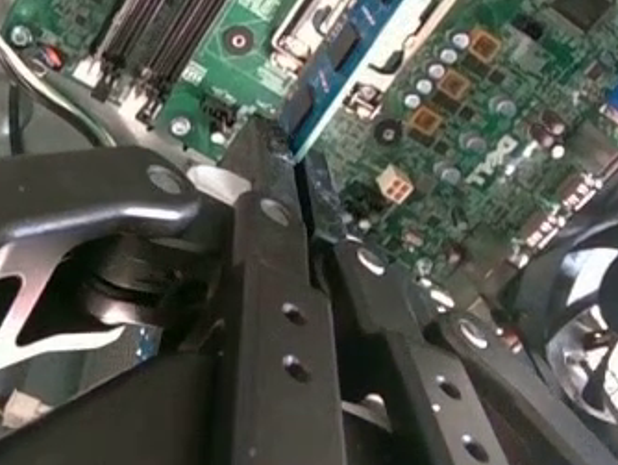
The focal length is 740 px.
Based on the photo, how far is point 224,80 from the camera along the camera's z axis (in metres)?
0.29

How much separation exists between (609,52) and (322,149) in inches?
4.73

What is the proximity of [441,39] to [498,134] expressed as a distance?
2.03 inches

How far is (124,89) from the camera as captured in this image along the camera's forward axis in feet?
0.91

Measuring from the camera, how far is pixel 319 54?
17.3 centimetres

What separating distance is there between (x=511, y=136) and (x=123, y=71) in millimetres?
165

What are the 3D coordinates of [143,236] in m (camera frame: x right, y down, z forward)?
(-0.026, 0.001, 0.111)

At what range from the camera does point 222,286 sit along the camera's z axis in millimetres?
107

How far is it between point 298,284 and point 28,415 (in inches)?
8.12

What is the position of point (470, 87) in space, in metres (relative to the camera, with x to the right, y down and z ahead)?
(0.065, -0.059, 0.307)

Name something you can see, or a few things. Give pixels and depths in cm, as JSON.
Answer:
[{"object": "motherboard", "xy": [520, 58], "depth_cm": 30.4}]

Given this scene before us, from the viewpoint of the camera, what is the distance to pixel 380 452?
91mm

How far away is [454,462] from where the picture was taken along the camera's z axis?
0.08 metres

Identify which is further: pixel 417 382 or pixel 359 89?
pixel 359 89

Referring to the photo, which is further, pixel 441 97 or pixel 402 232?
pixel 402 232

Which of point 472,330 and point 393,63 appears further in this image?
point 393,63

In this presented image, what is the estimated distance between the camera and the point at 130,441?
2.93 inches

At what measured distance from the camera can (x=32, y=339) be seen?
101mm
